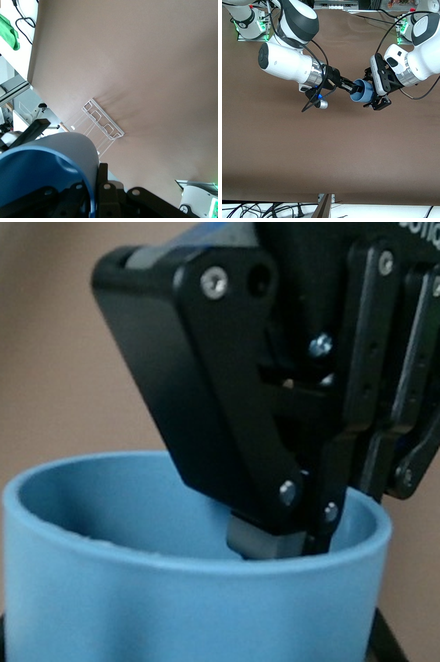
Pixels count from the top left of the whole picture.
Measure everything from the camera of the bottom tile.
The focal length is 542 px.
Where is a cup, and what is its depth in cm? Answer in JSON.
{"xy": [187, 631], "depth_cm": 9.5}
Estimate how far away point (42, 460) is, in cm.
57.1
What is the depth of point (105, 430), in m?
0.593
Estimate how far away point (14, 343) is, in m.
0.644
